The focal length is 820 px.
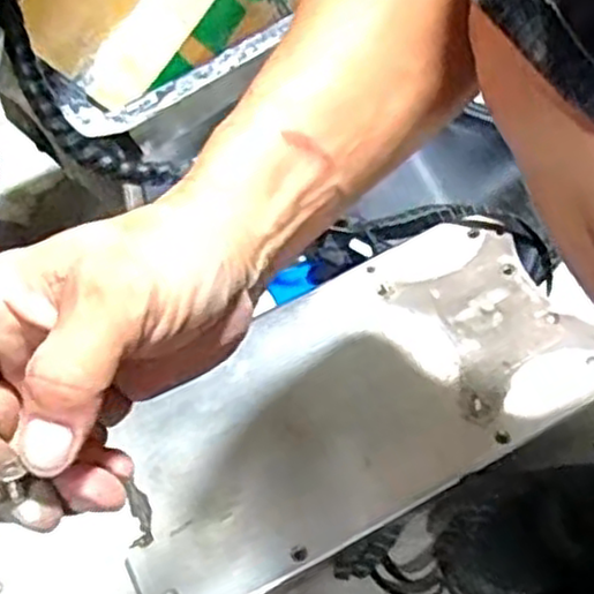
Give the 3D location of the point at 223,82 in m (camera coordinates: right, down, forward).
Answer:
(-0.058, -0.171, 0.656)

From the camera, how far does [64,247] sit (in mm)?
295

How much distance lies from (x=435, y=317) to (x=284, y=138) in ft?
1.360

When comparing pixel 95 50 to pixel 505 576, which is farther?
pixel 95 50

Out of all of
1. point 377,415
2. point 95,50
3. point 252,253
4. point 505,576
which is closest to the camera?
point 252,253

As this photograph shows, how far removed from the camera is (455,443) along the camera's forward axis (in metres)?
0.641

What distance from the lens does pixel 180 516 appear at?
64.1cm

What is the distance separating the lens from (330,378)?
2.284ft

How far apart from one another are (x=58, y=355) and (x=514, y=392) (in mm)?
476

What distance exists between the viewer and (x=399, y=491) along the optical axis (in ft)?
2.059

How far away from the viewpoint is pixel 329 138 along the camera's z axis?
34.5 cm

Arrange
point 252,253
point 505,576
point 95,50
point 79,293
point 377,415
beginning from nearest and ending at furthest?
point 79,293
point 252,253
point 505,576
point 377,415
point 95,50

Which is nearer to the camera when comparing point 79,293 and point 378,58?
point 79,293

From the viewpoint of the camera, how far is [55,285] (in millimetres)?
292

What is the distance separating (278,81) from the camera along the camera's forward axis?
344 mm

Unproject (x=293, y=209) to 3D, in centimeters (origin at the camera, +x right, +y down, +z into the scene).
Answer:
(-0.1, -3.6, 33.9)

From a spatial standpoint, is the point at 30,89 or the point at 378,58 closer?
the point at 378,58

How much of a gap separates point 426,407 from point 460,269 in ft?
0.502

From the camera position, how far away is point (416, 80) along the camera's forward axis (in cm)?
36.3

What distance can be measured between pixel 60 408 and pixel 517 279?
0.548m

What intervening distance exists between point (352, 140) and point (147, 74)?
0.491 m

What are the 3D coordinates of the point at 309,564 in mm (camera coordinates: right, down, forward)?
(10, 200, 607)

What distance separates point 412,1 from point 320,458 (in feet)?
1.293
